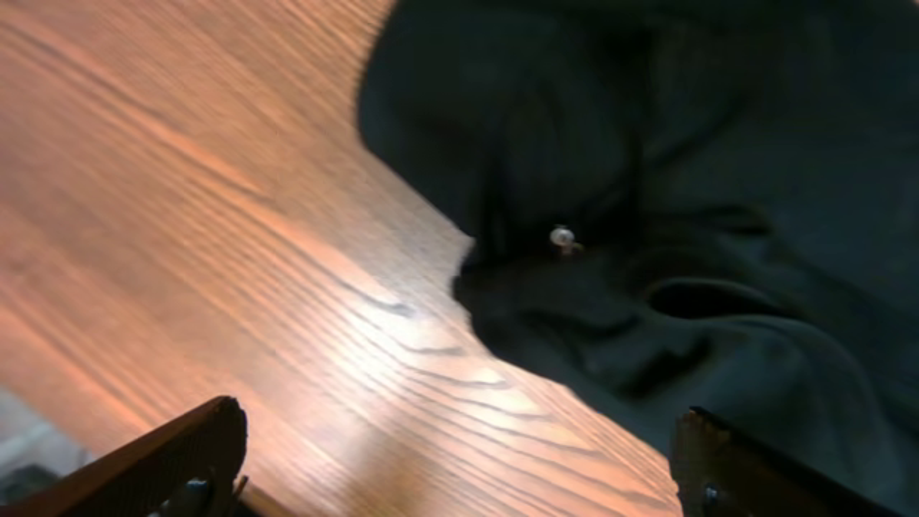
[request] Tell me if the tool tip is pointed at the black shirt seen at (691, 187) with no more than 0.05 metres of miss. Return a boolean.
[reply] False
[request] Hey, is the small white button seen at (563, 237) within 0.3 metres of your fingertips right now? Return a boolean.
[reply] True
[request] What distance along the pointing axis separates the jaws from the black shirt seen at (691, 187)?
[reply] 0.127 metres.
